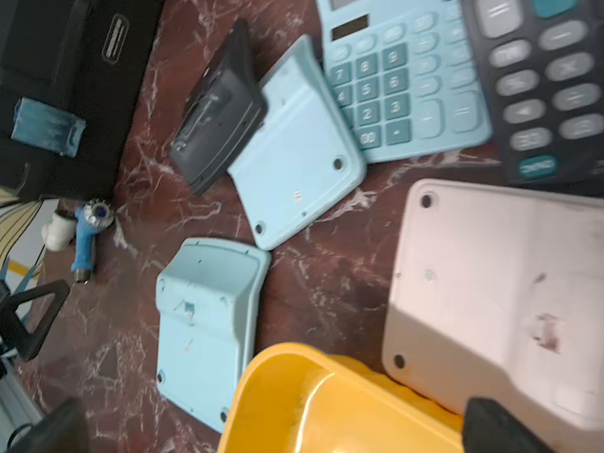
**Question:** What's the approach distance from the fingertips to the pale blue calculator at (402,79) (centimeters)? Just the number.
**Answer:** 21.8

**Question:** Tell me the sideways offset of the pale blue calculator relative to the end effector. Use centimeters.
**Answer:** right by 8.8

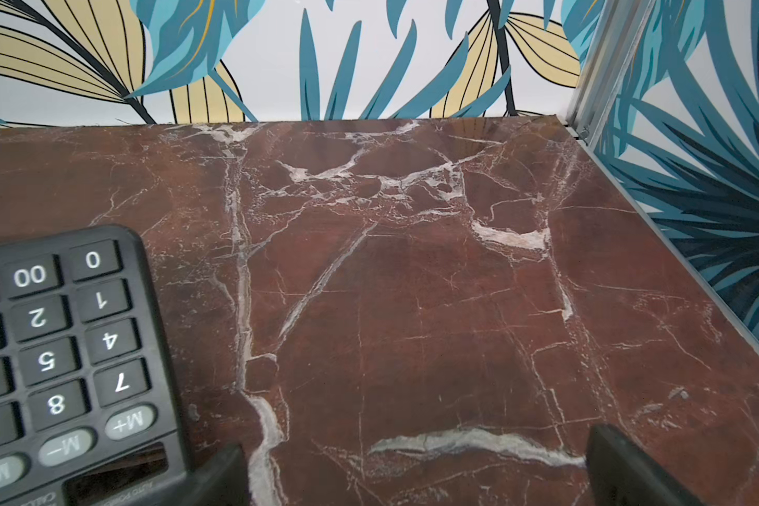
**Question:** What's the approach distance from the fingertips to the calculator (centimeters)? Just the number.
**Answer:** 2.8

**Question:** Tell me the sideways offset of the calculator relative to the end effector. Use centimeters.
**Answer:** left by 14.3

